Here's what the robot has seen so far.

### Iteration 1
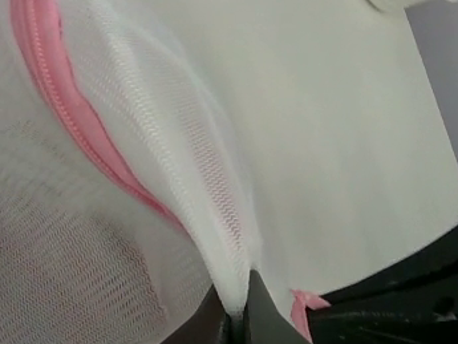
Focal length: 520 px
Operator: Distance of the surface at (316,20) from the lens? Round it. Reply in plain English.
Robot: It's about 22 in away.

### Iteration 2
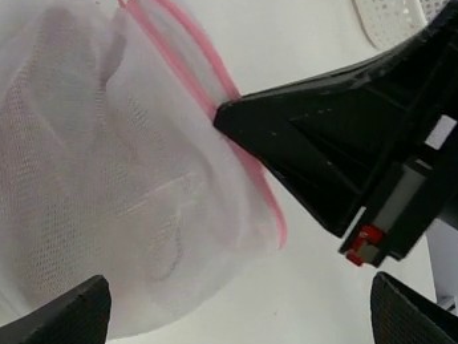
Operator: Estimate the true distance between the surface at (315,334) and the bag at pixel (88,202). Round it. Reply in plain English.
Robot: Best guess: 13 in.

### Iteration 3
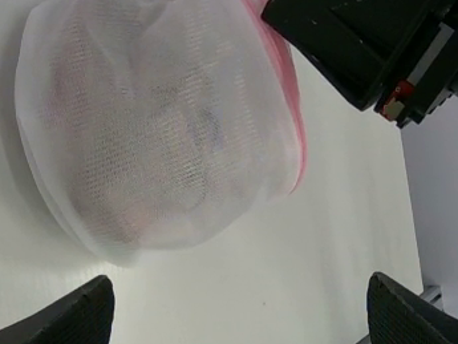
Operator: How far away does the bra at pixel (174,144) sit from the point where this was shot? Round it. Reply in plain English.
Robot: Depth: 11 in.
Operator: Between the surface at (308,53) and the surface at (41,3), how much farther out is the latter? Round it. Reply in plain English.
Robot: Looks like 2 in.
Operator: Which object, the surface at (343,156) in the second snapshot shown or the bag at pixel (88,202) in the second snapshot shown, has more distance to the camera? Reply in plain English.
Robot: The farther one is the bag at pixel (88,202) in the second snapshot shown.
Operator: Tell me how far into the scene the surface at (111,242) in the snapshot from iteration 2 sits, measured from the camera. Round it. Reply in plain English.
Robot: It's about 10 in away.
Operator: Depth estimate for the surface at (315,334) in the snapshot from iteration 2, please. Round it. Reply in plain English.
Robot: The depth is 20 in.
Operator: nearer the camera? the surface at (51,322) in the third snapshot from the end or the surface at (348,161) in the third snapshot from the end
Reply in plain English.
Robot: The surface at (51,322) in the third snapshot from the end is closer to the camera.
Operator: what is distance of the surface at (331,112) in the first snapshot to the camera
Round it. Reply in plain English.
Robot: Estimated at 21 in.
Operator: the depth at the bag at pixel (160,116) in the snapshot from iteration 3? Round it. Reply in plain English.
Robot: The bag at pixel (160,116) in the snapshot from iteration 3 sits about 10 in away.
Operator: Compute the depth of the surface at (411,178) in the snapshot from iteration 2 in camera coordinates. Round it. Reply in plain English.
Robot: The depth is 7 in.
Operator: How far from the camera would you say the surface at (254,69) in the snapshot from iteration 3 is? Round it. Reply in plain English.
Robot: The depth is 11 in.
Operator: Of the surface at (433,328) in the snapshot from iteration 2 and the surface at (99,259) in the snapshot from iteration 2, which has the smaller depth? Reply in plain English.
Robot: The surface at (433,328) in the snapshot from iteration 2, I think.
